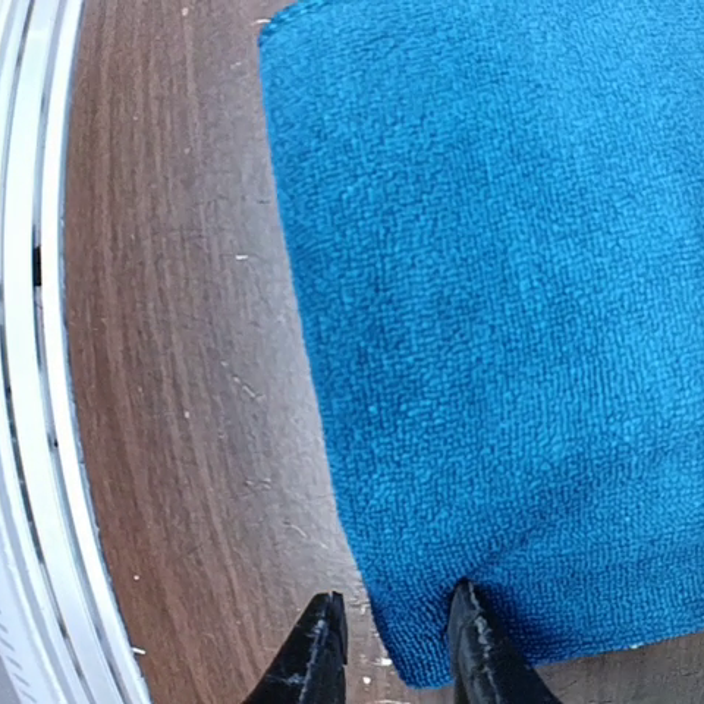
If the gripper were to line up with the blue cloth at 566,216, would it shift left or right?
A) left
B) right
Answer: B
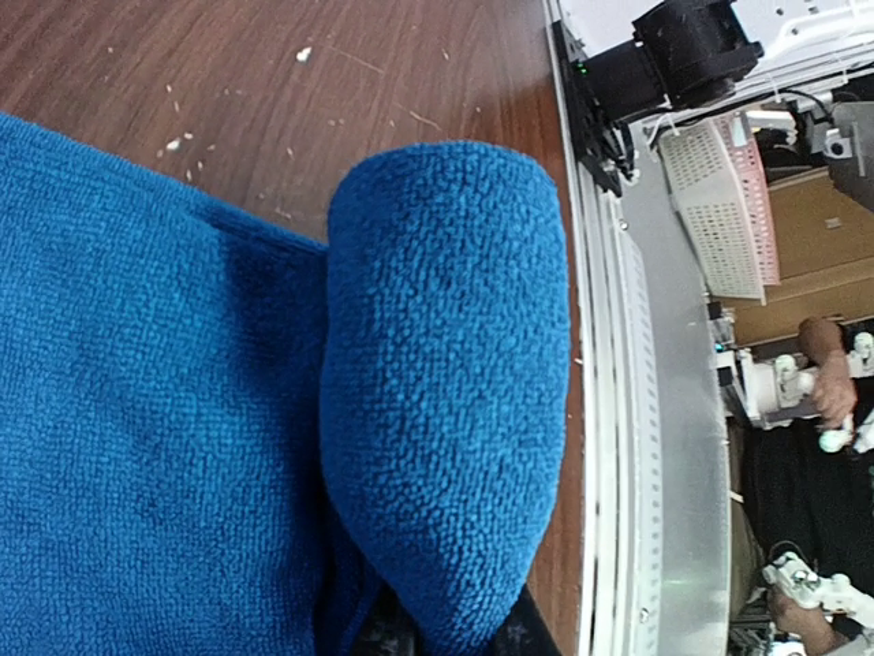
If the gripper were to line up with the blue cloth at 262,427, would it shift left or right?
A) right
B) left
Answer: B
